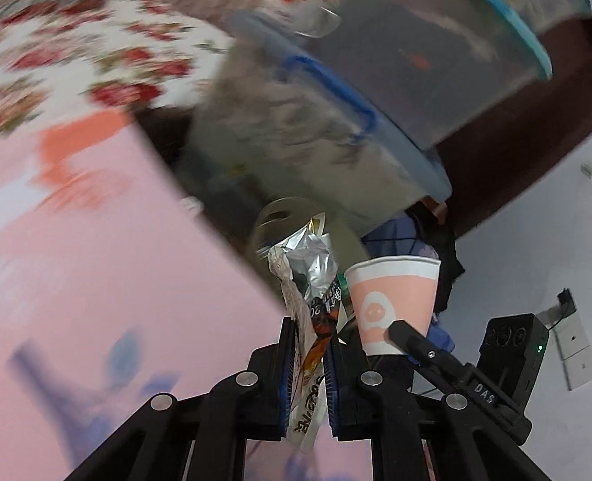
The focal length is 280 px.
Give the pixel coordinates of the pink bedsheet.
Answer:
[68, 282]

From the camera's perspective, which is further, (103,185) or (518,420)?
(103,185)

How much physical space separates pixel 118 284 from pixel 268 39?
355 millimetres

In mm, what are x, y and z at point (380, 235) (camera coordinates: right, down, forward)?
(226, -16, 722)

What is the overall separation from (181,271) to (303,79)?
29.3cm

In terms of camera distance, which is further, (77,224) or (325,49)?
(325,49)

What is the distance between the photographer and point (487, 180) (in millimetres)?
997

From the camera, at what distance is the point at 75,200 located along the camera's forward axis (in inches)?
8.19

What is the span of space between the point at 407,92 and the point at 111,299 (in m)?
0.478

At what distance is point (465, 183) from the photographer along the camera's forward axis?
107.5 centimetres

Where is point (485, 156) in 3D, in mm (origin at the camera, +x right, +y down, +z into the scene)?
(849, -400, 994)

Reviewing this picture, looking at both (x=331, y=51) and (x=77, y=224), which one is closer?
(x=77, y=224)

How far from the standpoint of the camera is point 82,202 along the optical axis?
0.696 feet

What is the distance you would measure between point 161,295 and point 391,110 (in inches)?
16.79

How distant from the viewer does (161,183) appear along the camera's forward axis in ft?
0.919

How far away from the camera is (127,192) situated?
9.84 inches

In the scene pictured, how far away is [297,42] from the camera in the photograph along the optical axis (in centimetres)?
33.3

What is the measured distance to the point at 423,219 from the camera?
2.481ft
